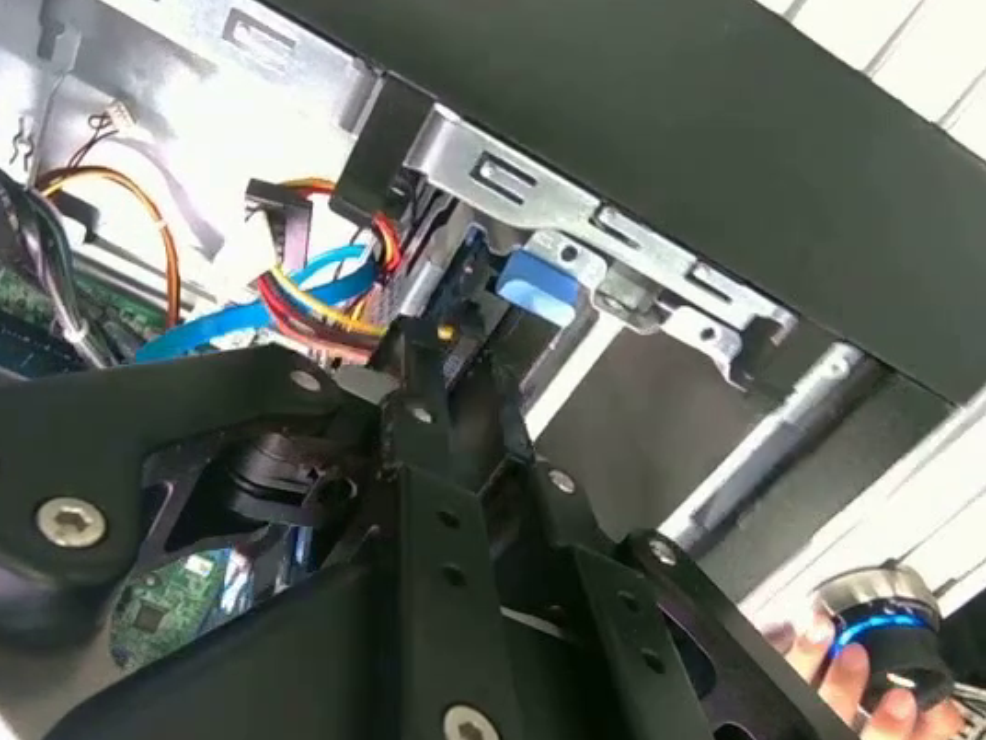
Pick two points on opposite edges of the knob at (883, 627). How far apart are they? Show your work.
Actual size ≈ 6.3 cm
Endpoints: (867, 567), (899, 688)
Size in the image = √((899 − 867)² + (688 − 567)²) = 125 px
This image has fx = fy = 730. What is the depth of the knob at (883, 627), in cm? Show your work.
Depth = focal length × actual size / size in the image = 730 × 6.3 / 125 = 36.8 cm
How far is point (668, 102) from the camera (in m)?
0.117
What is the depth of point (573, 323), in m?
0.163
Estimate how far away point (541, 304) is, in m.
0.150
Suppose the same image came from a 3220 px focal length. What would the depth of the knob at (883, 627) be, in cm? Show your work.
Depth = focal length × actual size / size in the image = 3220 × 6.3 / 125 = 162.3 cm
